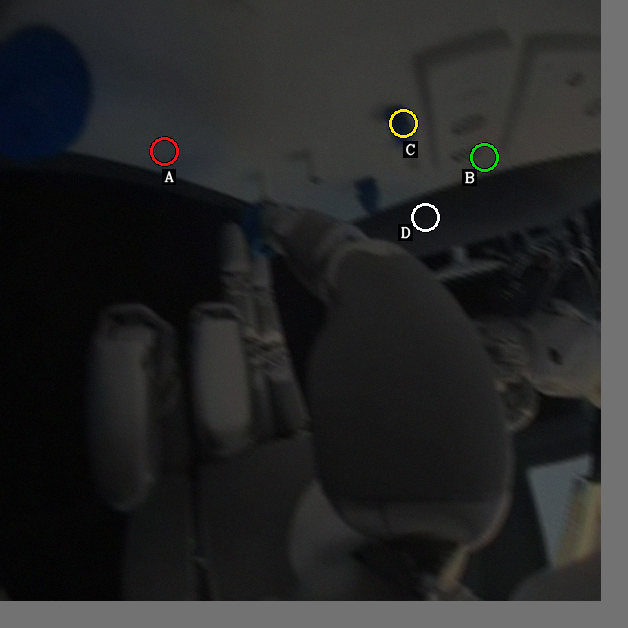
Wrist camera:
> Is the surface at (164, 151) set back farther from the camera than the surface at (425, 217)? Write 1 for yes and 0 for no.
0
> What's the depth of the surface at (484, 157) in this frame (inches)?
Its depth is about 5.6 inches.
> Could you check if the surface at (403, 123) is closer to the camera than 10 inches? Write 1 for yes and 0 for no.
1
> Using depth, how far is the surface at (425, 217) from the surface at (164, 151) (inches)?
Close to 12.9 inches.
